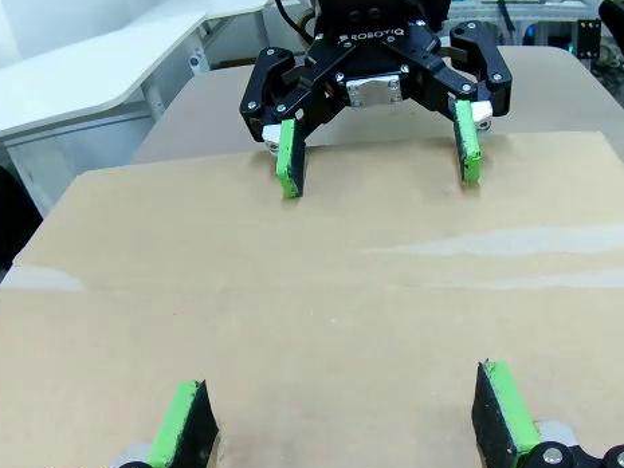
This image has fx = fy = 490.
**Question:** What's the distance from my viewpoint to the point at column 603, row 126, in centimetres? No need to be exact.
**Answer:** 46cm.

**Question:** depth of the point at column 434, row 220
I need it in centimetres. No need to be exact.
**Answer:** 22cm.

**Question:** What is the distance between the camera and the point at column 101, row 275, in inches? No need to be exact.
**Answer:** 9in.

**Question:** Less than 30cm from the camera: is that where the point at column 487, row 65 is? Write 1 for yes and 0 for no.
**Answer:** 1

